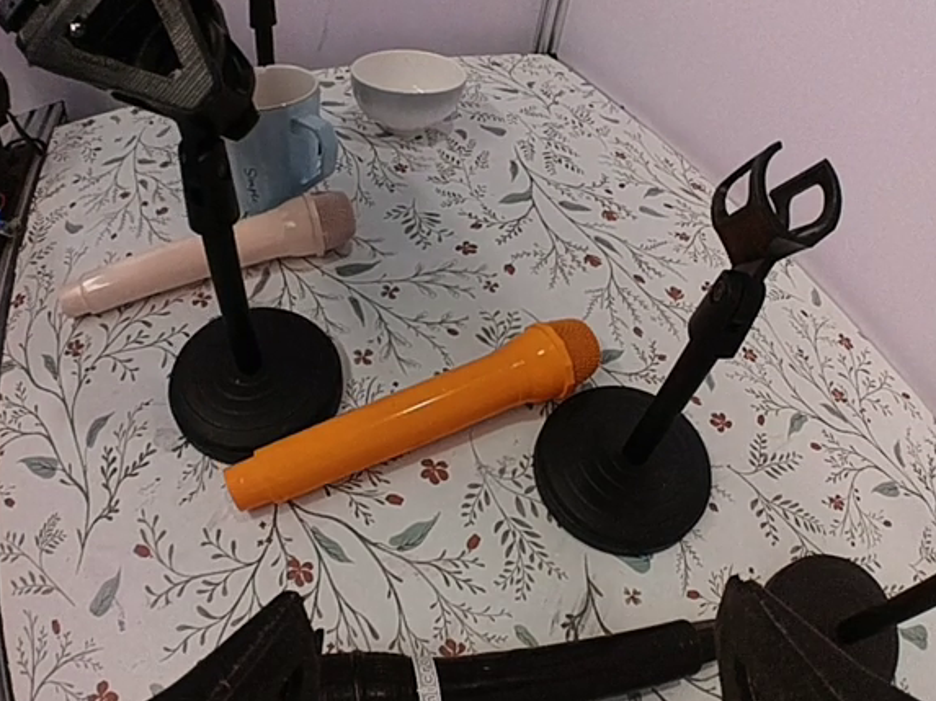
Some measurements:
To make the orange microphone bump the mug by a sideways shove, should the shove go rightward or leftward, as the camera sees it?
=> leftward
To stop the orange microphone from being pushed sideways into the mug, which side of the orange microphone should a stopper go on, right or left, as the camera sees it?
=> left
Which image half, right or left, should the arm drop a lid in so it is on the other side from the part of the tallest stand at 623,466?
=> left
